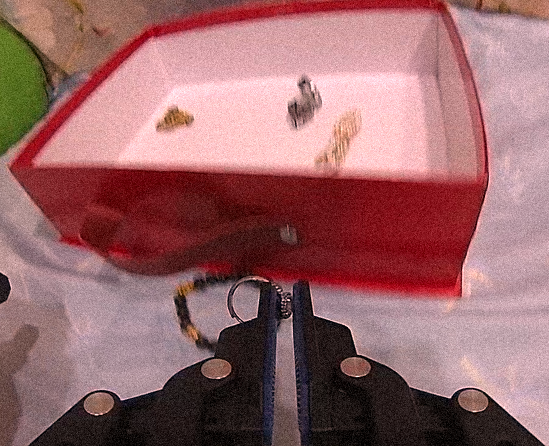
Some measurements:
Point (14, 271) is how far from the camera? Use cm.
about 28 centimeters
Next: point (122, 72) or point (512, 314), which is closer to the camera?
point (512, 314)
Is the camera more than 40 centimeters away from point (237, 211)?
no
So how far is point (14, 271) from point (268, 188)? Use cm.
about 26 centimeters
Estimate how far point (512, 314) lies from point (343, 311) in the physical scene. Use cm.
about 10 centimeters
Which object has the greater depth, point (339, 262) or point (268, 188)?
point (339, 262)
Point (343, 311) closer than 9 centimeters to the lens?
no
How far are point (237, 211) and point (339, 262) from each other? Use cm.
about 6 centimeters
